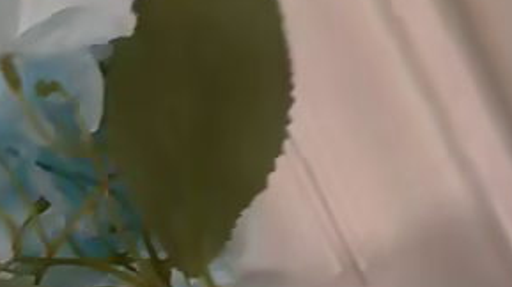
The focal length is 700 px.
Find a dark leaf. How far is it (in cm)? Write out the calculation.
Pixel: (201, 105)
Opposite edges: (104, 134), (287, 114)
Size in the image = √((287 − 104)² + (134 − 114)²) = 184 px
True size ≈ 7.0 cm
Depth = focal length × true size ÷ size in the image = 700 × 7.0 ÷ 184 = 26.6 cm
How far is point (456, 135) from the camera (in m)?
0.257
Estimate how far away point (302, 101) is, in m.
0.267
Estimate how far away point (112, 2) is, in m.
0.267
